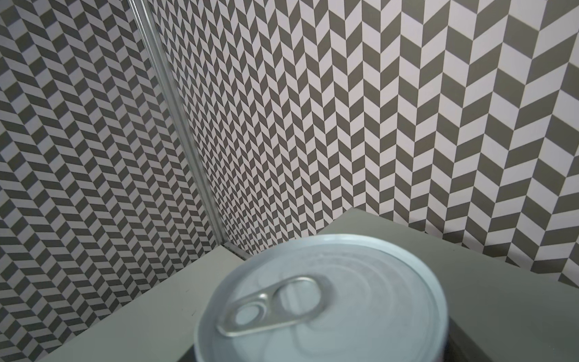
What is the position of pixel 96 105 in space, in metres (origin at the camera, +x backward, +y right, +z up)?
(-0.648, -0.458, 0.169)

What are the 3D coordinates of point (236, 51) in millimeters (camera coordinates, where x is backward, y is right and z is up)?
(-487, -99, 238)

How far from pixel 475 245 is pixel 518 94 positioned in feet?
0.576

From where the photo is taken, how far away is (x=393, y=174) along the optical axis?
12.65 inches

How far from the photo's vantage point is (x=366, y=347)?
60mm

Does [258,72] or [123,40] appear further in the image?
[123,40]

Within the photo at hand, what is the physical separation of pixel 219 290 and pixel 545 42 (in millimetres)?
303

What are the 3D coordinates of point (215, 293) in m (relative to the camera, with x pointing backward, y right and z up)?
(-0.087, -0.026, -0.039)

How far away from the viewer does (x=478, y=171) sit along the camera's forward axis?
0.781 ft

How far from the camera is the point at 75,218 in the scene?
654 mm

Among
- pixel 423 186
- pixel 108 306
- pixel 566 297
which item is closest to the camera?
pixel 566 297

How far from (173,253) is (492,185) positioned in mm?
881

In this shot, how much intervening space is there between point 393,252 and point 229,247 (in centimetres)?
84.6

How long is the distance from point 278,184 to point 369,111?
0.932 feet

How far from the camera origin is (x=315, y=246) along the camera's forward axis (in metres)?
0.098

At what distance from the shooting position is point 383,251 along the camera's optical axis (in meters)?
0.088

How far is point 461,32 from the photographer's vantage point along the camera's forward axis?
21.5cm

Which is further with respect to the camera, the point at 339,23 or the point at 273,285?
the point at 339,23

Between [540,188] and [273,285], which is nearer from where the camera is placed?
[273,285]

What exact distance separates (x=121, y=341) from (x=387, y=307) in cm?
73.9

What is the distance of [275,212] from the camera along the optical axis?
0.598m

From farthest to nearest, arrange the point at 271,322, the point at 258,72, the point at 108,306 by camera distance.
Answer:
the point at 108,306, the point at 258,72, the point at 271,322

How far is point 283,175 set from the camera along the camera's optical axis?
52.2 cm
